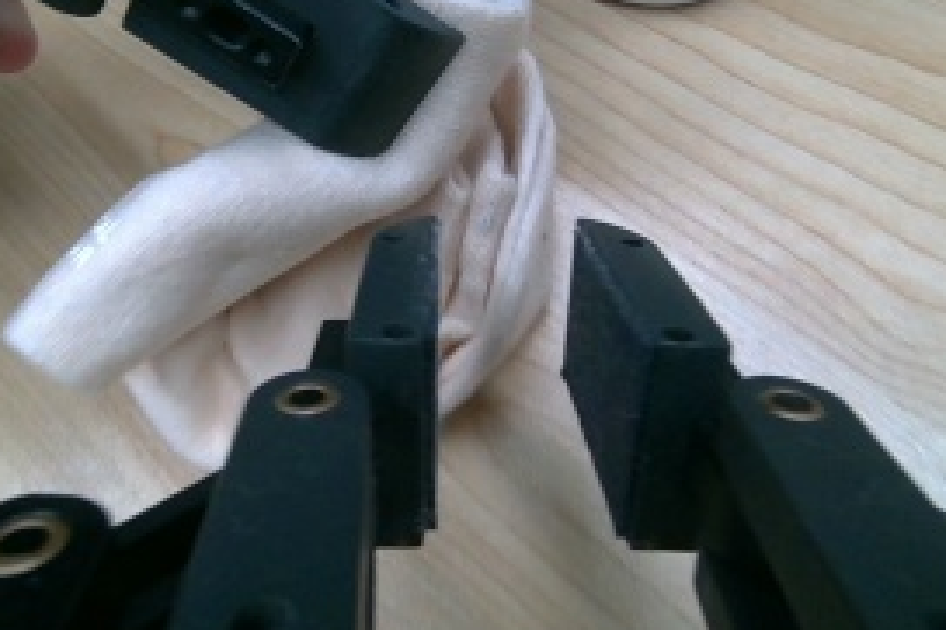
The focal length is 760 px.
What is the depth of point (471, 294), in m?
0.116
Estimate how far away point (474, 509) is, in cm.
12.1
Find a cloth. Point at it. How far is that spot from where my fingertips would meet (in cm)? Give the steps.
Where the fingertips would meet: at (503, 301), depth ≈ 11.2 cm
Cloth: at (186, 301), depth ≈ 10.5 cm
Forward = object depth − fingertip depth = 10.5 − 11.2 = -0.7 cm
Right of the fingertips ≈ -4.5 cm
Down from the fingertips ≈ 0.0 cm
Total distance = √(forward² + right² + down²) = √((-0.7)² + (-4.5)² + 0.0²) = 4.6 cm
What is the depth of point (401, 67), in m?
0.099
